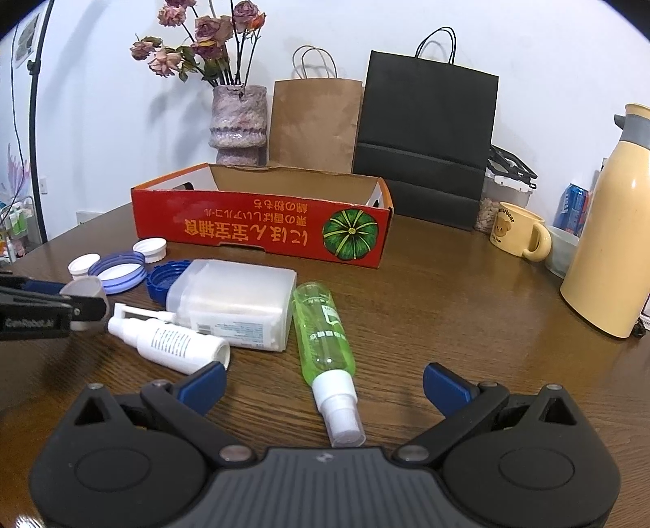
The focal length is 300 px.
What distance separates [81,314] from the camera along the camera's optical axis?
0.516 ft

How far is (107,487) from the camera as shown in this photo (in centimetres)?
3.6

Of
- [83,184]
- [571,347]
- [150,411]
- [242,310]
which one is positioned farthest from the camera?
[83,184]

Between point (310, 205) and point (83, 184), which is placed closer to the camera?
point (310, 205)

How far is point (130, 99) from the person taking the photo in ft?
2.225

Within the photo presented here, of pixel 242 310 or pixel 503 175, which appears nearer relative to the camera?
pixel 242 310

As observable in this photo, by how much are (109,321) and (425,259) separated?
1.185ft

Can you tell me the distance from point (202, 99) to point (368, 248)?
2.289 ft

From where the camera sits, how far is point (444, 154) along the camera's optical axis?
0.493m

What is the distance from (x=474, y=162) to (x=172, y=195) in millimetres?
509

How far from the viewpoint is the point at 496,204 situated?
1.690ft

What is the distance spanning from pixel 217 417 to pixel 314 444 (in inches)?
2.24

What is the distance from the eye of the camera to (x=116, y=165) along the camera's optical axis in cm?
81.2

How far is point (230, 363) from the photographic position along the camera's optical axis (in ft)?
0.628

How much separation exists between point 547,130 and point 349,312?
0.669 m

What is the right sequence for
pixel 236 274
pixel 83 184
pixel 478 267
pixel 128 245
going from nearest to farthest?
pixel 236 274, pixel 128 245, pixel 478 267, pixel 83 184

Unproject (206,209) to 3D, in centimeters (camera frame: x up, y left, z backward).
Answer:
(9.7, 13.9, -32.1)

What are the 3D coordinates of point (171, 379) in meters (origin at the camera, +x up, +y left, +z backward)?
(-0.055, 0.100, -0.171)

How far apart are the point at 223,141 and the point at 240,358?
1.809ft

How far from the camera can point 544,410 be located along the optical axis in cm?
6.6

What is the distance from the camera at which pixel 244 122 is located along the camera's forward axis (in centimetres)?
55.5

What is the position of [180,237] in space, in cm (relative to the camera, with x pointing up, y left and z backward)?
(7.0, 18.4, -34.6)
